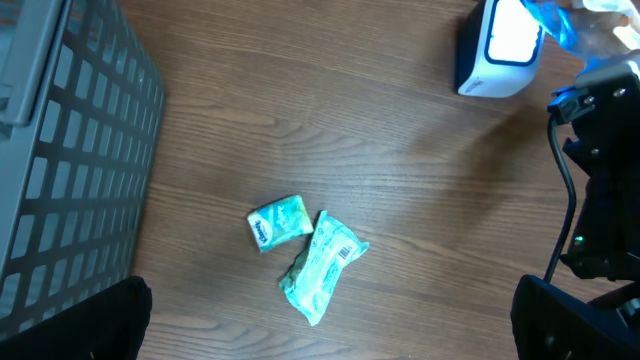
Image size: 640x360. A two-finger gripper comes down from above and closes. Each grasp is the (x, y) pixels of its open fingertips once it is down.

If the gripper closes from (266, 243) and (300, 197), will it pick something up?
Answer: No

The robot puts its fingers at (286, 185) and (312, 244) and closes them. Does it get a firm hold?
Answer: No

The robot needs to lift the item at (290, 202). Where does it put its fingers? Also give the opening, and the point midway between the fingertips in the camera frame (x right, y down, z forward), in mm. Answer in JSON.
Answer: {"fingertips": [[270, 196], [290, 246]], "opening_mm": 73, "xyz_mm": [-56, 54, 438]}

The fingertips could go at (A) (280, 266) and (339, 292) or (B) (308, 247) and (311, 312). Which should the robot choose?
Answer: A

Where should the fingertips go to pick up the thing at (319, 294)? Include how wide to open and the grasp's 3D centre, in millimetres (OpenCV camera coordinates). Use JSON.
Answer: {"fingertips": [[294, 248], [342, 283]], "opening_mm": 81, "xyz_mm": [-5, 113, 437]}

